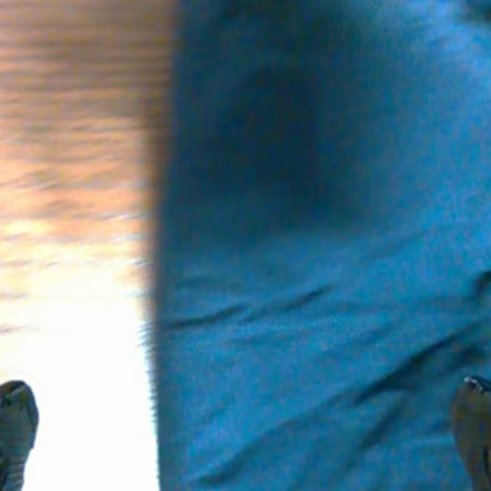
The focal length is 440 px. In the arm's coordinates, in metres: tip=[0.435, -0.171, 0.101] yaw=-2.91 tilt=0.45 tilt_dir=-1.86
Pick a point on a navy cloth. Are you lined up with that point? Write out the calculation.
Navy cloth: pixel (420, 179)
Spot straight below the gripper: (188, 304)
Gap right in the image ≈ 0.113 m
Gap up in the image ≈ 0.059 m
Image right, in the arm's axes = (cos(yaw), sin(yaw)) = (cos(-2.91), sin(-2.91)) = (-0.973, -0.230)
Image up, in the arm's axes = (-sin(yaw), cos(yaw)) = (0.230, -0.973)
Move = gap right × image right + gap up × image up = 0.113 × (-0.973, -0.230) + 0.059 × (0.230, -0.973) = (-0.096, -0.083) m
Target = tip + move = (0.435, -0.171) + (-0.096, -0.083) = (0.339, -0.254) m
Length of the move = √((-0.096)² + (-0.083)²) = 0.127 m
Lined up (within 0.02 m)? 0.127 ≥ 0.02, so no
